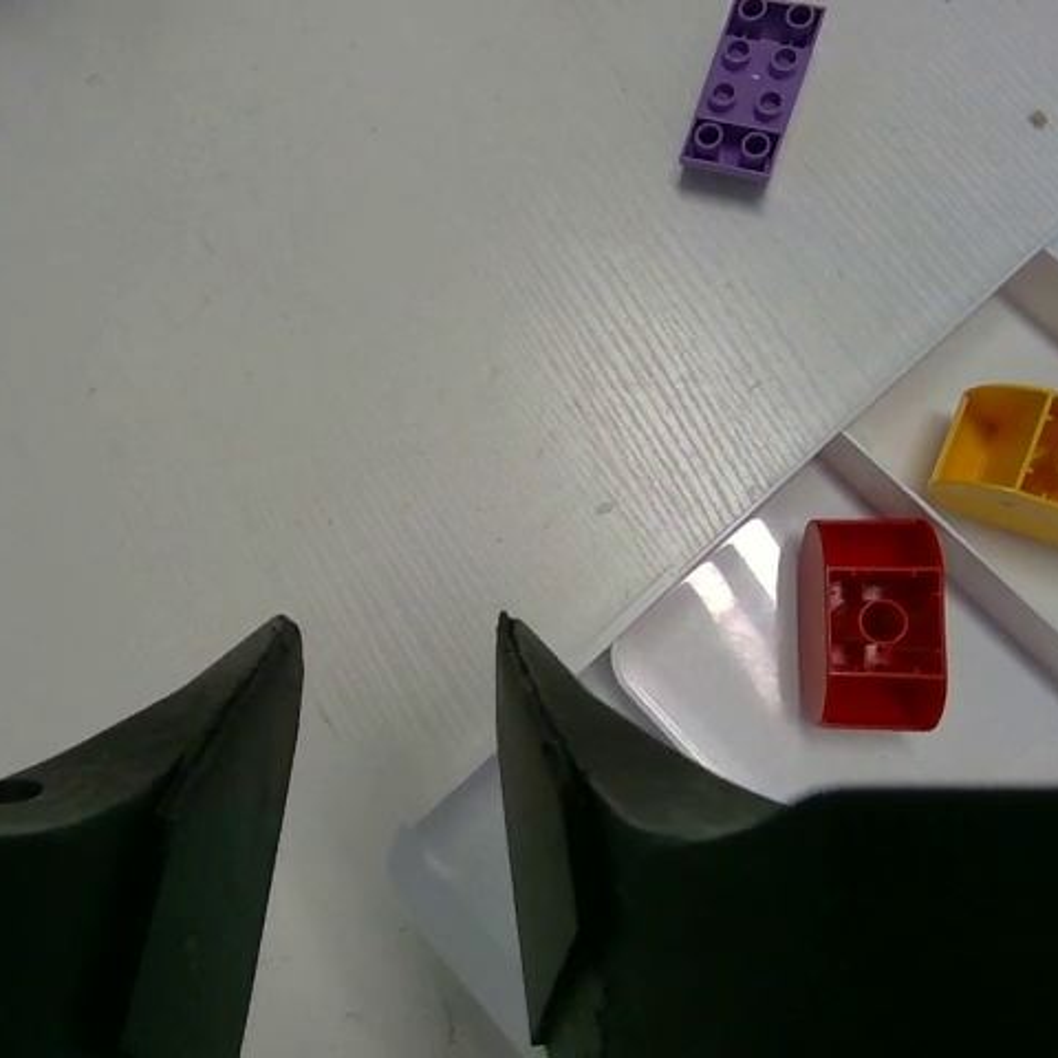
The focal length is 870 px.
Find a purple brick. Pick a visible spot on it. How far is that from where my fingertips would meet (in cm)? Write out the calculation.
Where the fingertips would meet: pixel (398, 638), depth ≈ 14.9 cm
Purple brick: pixel (754, 78), depth ≈ 29.5 cm
Forward = object depth - fingertip depth = 29.5 - 14.9 = 14.6 cm
Right of the fingertips ≈ 11.7 cm
Down from the fingertips ≈ -17.7 cm
Distance = √(forward² + right² + down²) = √(14.6² + 11.7² + (-17.7)²) = 25.8 cm
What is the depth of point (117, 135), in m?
0.376
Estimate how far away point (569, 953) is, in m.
0.069
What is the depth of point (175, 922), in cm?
7.5
